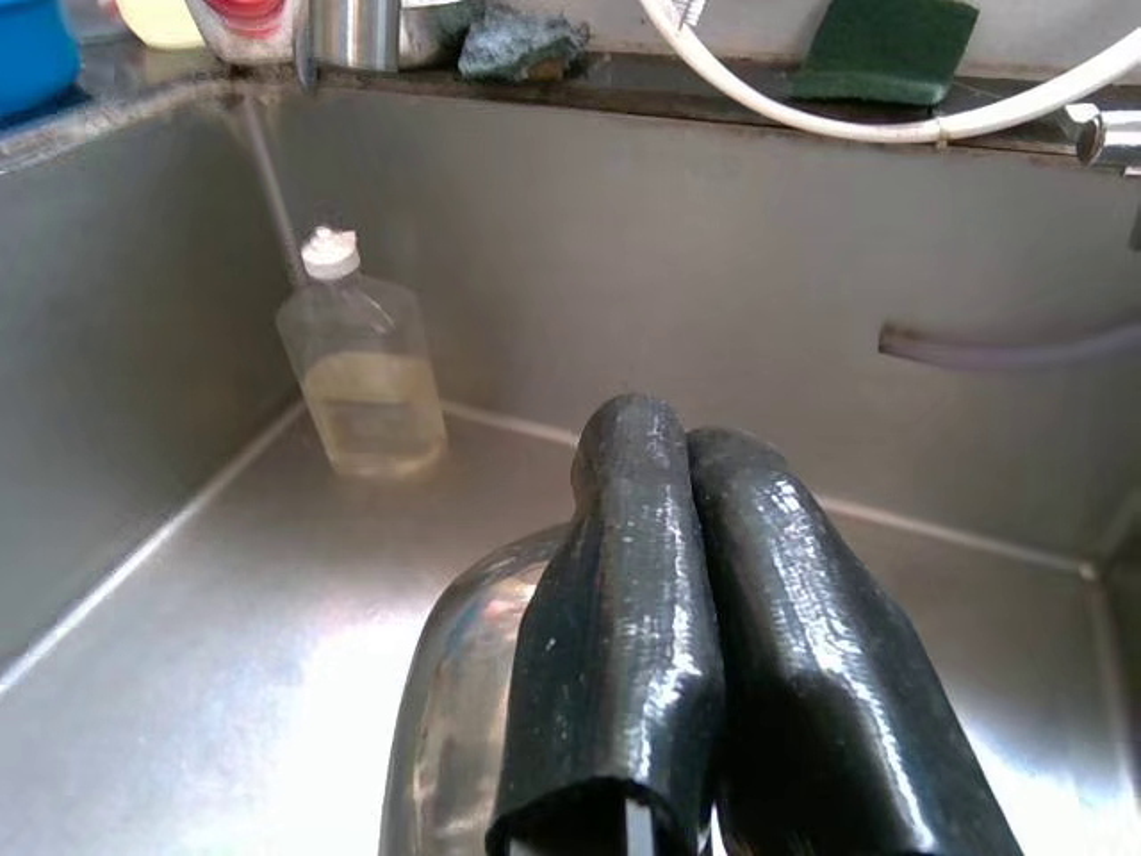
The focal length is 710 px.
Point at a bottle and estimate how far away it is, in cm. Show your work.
Position in the image: (350, 329)
Opposite edges: (298, 376), (423, 330)
Size in pixels = √((423 − 298)² + (376 − 330)²) = 133 px
Physical size ≈ 8.0 cm
Depth = focal length × physical size / size in pixels = 710 × 8.0 / 133 = 42.7 cm
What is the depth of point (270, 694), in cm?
35.2
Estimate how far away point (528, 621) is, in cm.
6.2
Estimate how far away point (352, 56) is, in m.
0.184
